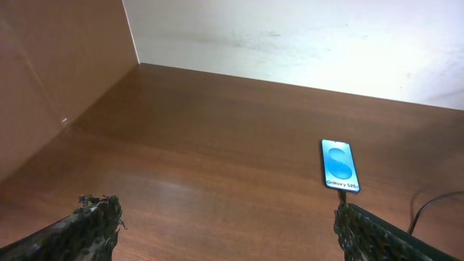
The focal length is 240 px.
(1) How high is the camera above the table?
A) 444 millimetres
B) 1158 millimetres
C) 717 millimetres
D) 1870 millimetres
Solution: A)
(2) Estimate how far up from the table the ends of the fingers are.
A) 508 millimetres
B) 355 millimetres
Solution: B)
